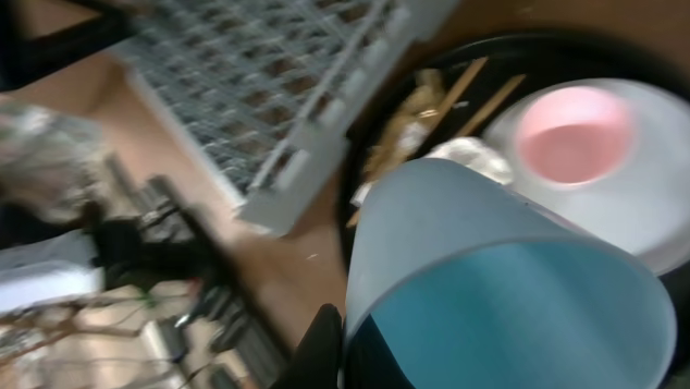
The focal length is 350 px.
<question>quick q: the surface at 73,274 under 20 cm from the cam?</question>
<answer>No</answer>
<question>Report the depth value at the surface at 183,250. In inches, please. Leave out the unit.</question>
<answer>19.9</answer>
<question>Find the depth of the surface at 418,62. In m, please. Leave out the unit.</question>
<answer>0.418</answer>
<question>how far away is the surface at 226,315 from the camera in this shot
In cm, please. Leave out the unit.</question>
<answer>49.3</answer>
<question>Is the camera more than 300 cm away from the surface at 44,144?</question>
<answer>No</answer>
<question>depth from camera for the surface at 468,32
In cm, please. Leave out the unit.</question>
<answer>40.7</answer>
